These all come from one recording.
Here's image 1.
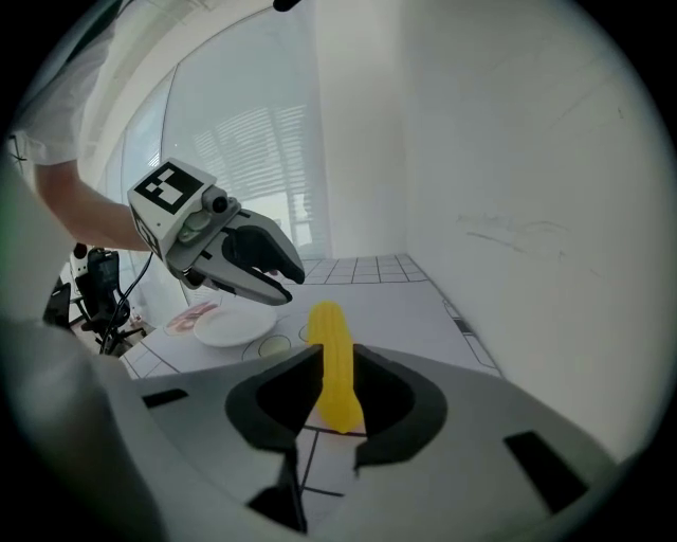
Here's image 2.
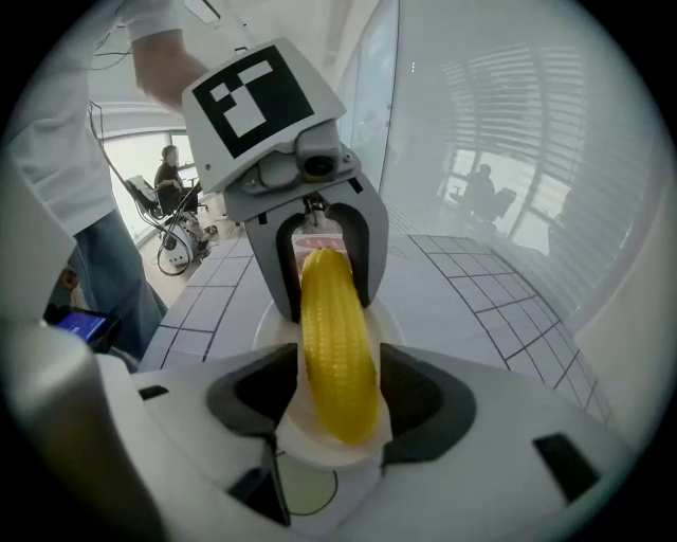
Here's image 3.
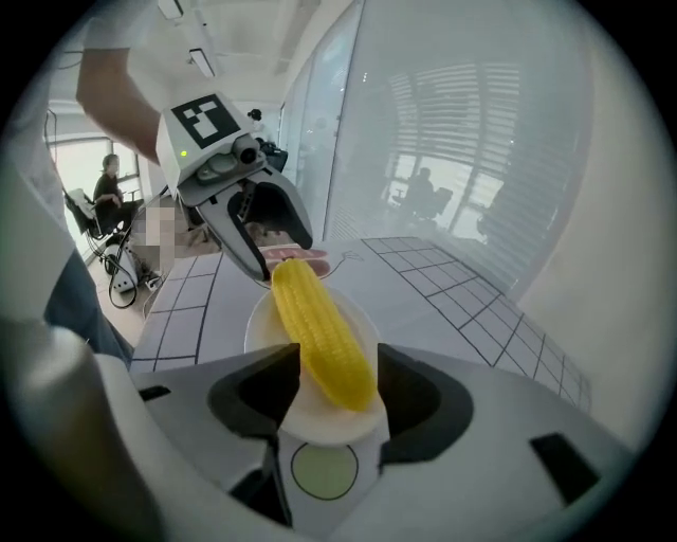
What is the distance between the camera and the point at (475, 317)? approx. 198 millimetres
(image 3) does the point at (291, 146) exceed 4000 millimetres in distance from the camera no
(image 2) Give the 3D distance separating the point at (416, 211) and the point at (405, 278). approx. 548 millimetres
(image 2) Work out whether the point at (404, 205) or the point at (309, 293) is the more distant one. the point at (404, 205)
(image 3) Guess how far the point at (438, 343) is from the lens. approx. 160 millimetres
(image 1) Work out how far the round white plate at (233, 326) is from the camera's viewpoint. approx. 233 millimetres
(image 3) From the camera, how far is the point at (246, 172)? approx. 143 millimetres
